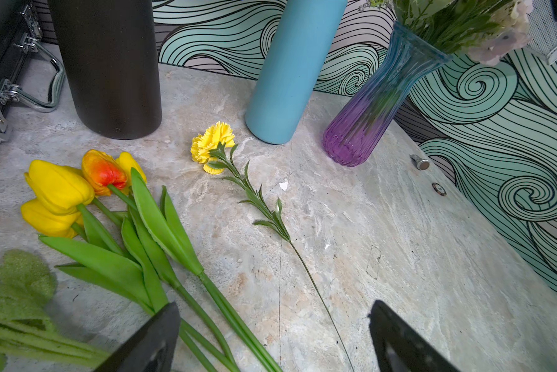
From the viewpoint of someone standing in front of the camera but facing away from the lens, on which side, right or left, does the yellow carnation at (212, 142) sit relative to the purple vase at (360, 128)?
Left

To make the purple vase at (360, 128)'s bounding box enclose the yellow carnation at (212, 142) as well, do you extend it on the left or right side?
Left

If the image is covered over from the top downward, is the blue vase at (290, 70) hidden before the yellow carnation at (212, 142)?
Yes

